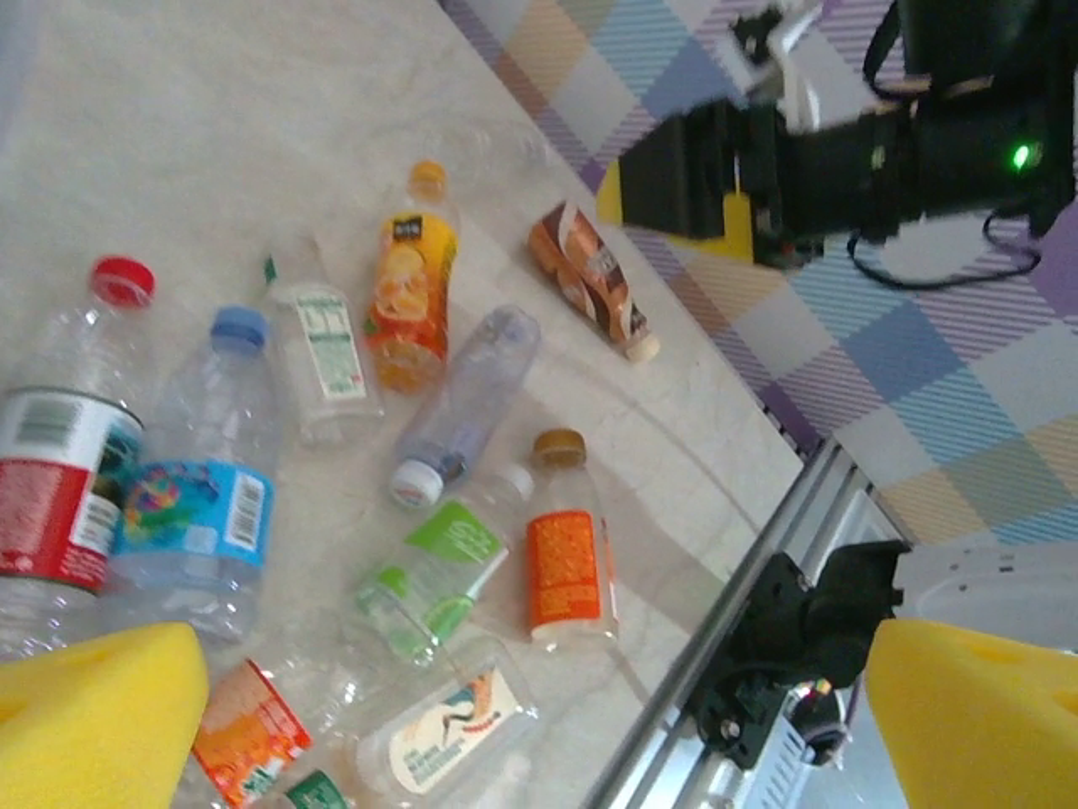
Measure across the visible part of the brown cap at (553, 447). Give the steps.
Real size ≈ 3.9 cm
Endpoints: (533, 447), (585, 447)
Size in pixels = 585 - 533 = 52 px
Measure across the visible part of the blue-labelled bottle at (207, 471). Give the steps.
Real size ≈ 6.4 cm
Endpoints: (144, 460), (273, 483)
Size in pixels = √((273 - 144)² + (483 - 460)²) = 131 px
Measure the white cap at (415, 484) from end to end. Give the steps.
Real size ≈ 3.2 cm
Endpoints: (398, 467), (434, 503)
Size in pixels = √((434 - 398)² + (503 - 467)²) = 51 px
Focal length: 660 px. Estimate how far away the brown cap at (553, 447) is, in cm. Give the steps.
Depth = focal length × real size / size in pixels = 660 × 3.9 / 52 = 49.5 cm
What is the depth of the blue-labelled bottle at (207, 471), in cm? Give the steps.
Depth = focal length × real size / size in pixels = 660 × 6.4 / 131 = 32.2 cm
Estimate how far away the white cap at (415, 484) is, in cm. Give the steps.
Depth = focal length × real size / size in pixels = 660 × 3.2 / 51 = 41.4 cm
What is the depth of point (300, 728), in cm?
31.0
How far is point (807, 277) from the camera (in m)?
0.718
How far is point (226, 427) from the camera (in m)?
0.368
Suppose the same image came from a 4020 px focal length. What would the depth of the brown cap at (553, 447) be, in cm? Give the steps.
Depth = focal length × real size / size in pixels = 4020 × 3.9 / 52 = 301.5 cm
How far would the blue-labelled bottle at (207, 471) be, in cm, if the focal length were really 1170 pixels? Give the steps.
Depth = focal length × real size / size in pixels = 1170 × 6.4 / 131 = 57.2 cm
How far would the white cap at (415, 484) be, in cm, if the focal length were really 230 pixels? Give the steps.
Depth = focal length × real size / size in pixels = 230 × 3.2 / 51 = 14.4 cm
